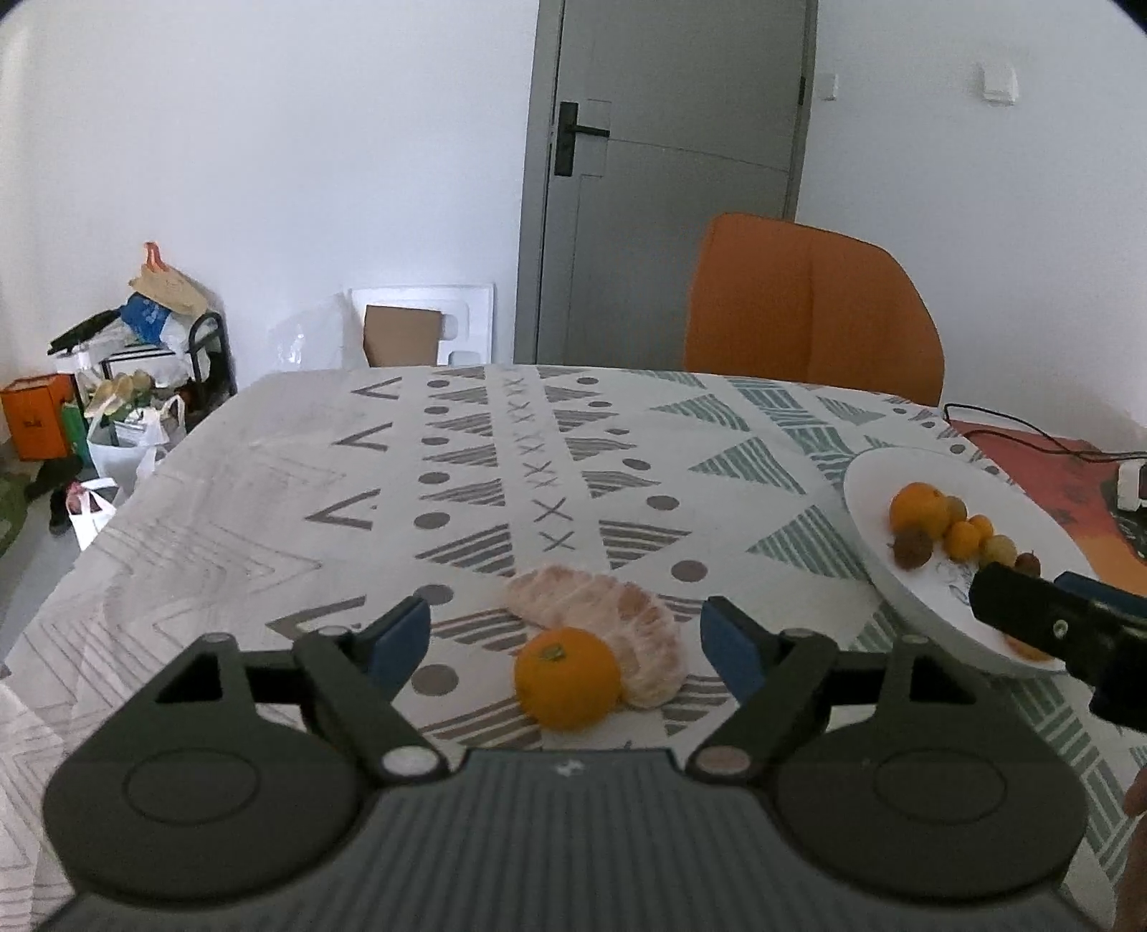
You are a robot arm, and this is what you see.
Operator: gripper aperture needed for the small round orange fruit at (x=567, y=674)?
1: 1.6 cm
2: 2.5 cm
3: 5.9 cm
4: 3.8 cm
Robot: 4
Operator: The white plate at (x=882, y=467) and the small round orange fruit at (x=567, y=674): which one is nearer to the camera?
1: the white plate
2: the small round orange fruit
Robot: 2
